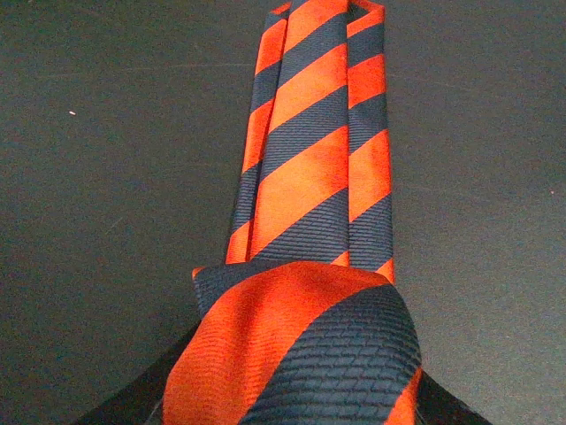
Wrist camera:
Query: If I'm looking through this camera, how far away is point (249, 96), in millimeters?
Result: Estimated at 175 mm.
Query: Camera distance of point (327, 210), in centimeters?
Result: 12 cm, roughly.
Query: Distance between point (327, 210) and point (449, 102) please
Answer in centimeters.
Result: About 10 cm, straight-line.
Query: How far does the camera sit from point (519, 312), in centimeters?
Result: Somewhere near 11 cm.
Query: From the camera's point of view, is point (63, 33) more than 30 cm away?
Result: no
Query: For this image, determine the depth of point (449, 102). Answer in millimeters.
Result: The camera is 167 mm from point (449, 102).
